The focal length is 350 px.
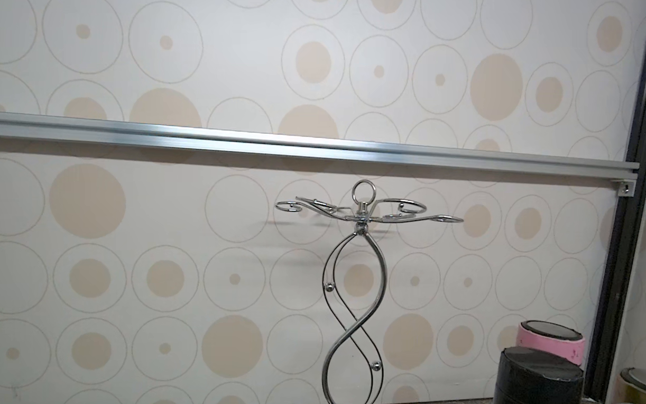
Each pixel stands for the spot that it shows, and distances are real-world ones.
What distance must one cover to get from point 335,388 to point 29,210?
572 mm

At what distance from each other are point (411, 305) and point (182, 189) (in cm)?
45.6

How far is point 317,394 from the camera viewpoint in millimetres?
623

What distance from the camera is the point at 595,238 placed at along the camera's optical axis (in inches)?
29.85

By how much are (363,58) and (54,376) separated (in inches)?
27.14

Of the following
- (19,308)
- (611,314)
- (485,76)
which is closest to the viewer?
(19,308)

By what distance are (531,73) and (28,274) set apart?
896 mm

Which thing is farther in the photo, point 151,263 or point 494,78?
point 494,78

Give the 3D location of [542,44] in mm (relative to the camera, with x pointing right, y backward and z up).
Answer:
(388, -699, 257)

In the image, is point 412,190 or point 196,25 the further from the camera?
point 412,190

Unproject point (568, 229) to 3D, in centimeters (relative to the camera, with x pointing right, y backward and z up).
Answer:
(48.2, -74.1, -5.6)

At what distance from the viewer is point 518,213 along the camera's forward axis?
0.712m

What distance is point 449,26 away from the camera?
0.651 meters

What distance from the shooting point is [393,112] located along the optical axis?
0.632m

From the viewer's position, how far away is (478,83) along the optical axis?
670 millimetres

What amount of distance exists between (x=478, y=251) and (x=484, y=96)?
263 millimetres

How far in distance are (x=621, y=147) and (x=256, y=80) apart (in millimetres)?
718

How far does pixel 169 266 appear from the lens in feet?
1.806

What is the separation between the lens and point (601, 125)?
0.742 meters

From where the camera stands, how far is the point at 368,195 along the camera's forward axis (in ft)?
2.059

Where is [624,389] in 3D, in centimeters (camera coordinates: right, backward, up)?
(25.6, -30.7, -15.1)

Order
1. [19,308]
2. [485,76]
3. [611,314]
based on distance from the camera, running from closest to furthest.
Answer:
[19,308] → [485,76] → [611,314]

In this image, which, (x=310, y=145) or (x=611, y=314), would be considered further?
(x=611, y=314)
